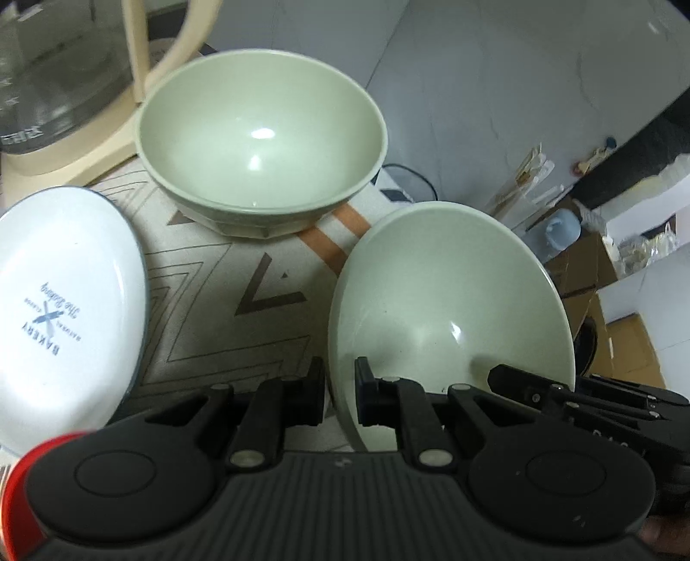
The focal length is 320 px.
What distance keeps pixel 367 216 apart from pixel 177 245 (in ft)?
0.456

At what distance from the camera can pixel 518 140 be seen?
61.7cm

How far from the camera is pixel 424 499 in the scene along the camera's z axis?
4.7cm

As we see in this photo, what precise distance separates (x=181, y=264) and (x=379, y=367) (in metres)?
0.142

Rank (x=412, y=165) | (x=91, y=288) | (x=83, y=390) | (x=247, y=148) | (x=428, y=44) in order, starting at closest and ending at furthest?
(x=83, y=390), (x=91, y=288), (x=247, y=148), (x=428, y=44), (x=412, y=165)

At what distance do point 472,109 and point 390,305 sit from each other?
690 mm

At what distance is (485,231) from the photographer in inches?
6.73

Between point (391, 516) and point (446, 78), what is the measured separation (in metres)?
0.840

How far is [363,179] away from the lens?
15.9 cm

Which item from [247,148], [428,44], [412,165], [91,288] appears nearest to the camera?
[91,288]

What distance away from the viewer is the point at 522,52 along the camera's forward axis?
1.514 ft

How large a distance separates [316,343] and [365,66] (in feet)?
2.598

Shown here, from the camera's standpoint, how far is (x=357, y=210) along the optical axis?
23.9 cm

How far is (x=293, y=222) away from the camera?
162 mm

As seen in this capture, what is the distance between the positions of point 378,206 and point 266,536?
234mm

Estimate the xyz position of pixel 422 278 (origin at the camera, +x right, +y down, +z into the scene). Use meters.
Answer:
(0.051, -0.006, 0.197)

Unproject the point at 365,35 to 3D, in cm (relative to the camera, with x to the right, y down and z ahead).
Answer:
(5.4, -57.8, 56.8)

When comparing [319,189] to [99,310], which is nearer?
[99,310]

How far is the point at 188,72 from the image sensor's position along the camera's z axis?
0.528 ft

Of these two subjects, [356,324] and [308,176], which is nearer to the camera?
[356,324]

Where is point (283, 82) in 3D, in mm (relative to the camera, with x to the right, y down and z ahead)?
(-43, -153, 202)

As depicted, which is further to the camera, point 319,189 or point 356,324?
point 319,189

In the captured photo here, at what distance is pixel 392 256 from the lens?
0.584 ft
